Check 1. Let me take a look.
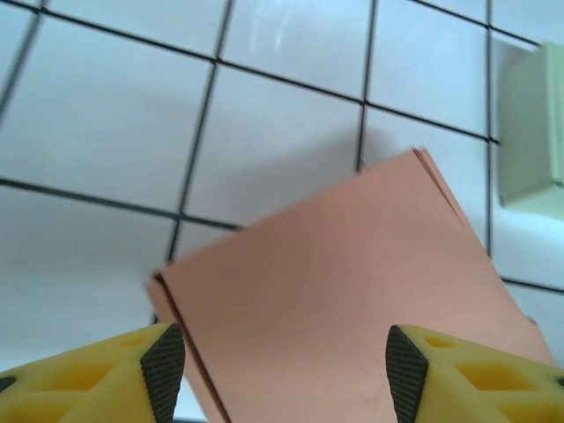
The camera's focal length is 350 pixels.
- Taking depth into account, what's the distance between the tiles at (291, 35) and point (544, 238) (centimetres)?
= 22.6
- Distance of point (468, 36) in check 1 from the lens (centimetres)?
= 26.8
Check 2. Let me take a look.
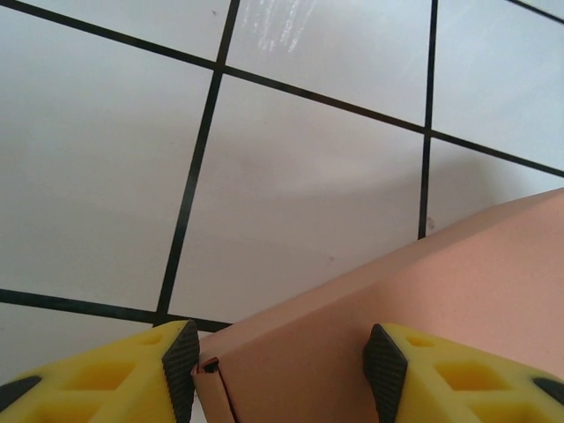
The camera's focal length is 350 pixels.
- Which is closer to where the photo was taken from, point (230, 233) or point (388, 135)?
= point (230, 233)
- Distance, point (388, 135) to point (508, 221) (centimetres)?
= 6.0
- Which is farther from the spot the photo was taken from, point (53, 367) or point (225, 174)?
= point (225, 174)
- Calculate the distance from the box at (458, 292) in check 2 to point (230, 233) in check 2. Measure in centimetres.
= 8.2
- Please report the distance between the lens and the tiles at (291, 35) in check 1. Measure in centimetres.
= 23.0
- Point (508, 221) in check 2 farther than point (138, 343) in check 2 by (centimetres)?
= 5.1
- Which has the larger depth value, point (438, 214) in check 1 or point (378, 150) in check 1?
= point (378, 150) in check 1
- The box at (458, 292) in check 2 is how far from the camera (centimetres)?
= 11.7
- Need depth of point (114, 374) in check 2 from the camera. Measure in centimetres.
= 7.2
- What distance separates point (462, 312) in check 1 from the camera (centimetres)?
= 17.2
